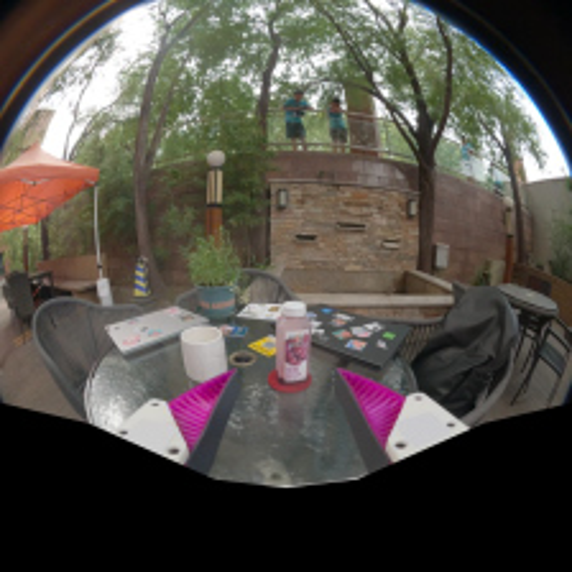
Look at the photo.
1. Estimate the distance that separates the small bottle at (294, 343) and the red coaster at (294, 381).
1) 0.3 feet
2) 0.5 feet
1) 0.3 feet
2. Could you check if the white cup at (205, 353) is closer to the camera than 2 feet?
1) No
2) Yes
2) Yes
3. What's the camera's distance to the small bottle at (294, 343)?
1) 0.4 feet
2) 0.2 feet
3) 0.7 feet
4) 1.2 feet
4) 1.2 feet
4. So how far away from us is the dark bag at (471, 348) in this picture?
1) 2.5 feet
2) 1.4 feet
2) 1.4 feet
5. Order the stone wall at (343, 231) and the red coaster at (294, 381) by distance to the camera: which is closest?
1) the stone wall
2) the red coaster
2) the red coaster
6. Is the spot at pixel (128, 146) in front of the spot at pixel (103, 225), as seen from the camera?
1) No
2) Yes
2) Yes
